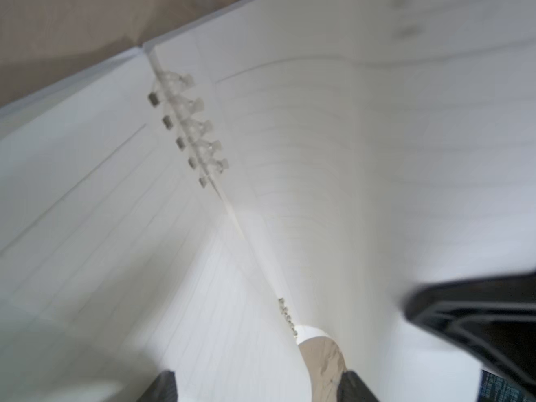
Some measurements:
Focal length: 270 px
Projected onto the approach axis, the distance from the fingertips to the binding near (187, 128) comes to 5.9 centimeters.
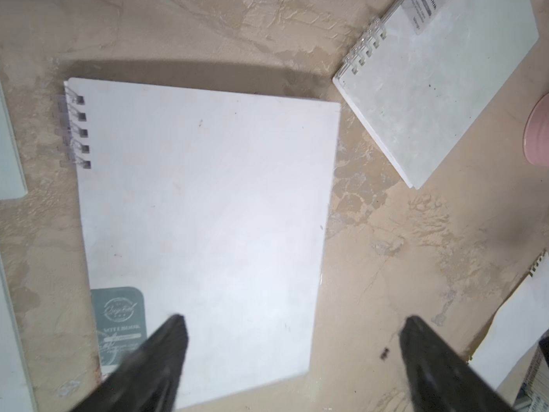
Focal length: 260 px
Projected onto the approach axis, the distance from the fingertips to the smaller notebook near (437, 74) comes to 21.0 centimeters.
